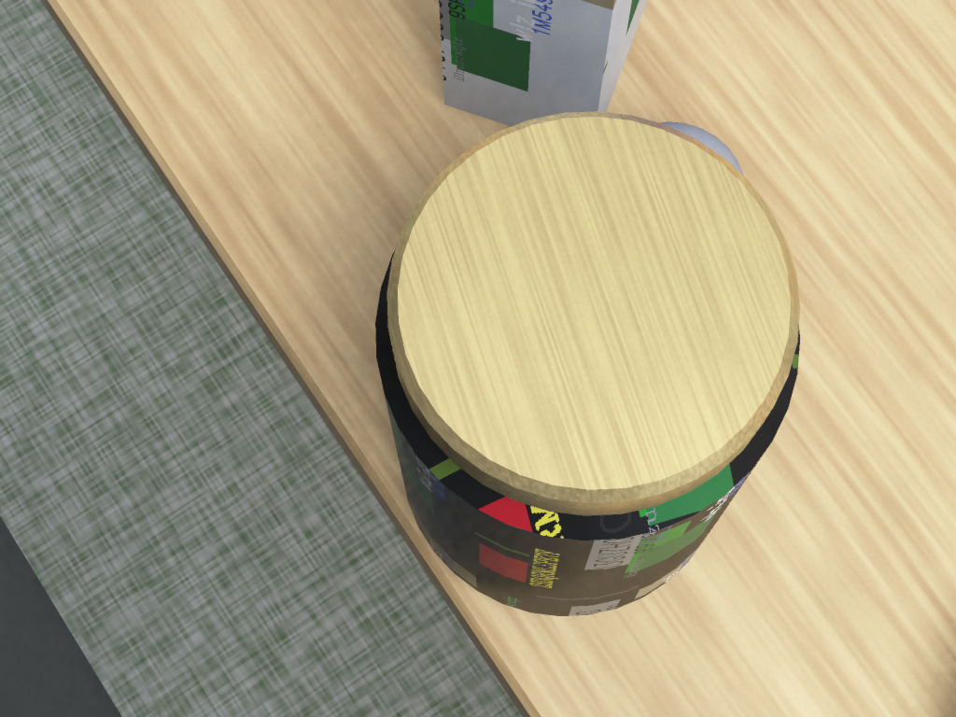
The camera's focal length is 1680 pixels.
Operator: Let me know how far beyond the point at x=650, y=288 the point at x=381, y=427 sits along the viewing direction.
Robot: approx. 12.4 cm
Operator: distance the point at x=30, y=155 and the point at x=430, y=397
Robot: approx. 106.5 cm
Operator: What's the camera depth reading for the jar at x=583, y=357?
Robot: approx. 29.7 cm
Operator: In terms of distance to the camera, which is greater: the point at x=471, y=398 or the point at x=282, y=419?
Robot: the point at x=282, y=419
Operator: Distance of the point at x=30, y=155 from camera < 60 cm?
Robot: nope
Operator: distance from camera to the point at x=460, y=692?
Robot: approx. 117.6 cm
